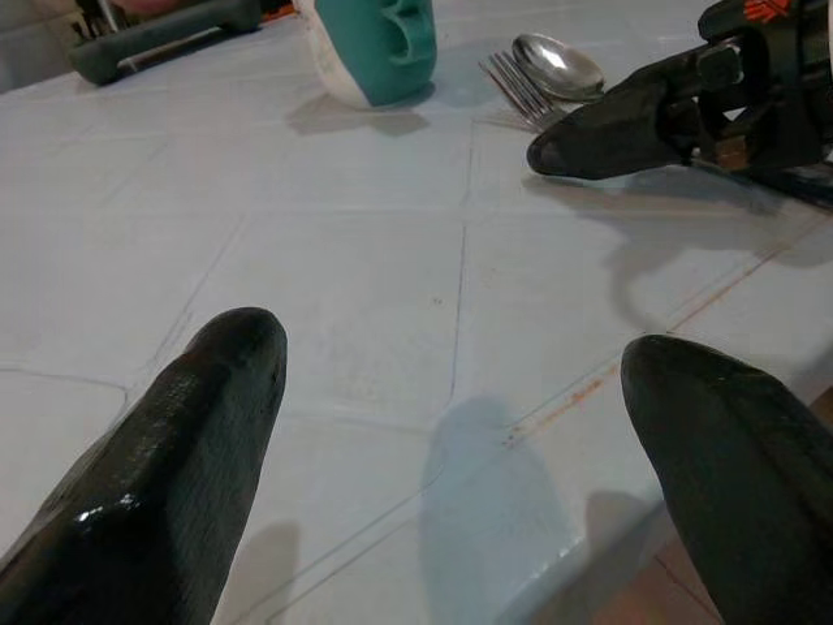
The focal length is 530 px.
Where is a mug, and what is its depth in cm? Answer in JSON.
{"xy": [371, 47], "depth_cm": 29.9}
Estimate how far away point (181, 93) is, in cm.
48.8
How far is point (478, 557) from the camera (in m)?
0.117
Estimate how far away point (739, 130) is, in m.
0.176
